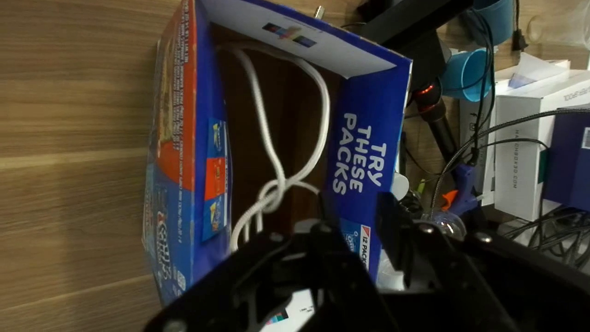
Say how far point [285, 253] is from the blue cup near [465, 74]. 49.6cm
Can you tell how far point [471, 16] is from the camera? 51.4cm
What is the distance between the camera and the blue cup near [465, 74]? 50.6cm
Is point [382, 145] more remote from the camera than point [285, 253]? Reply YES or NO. YES
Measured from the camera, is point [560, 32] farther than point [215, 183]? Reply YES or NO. YES
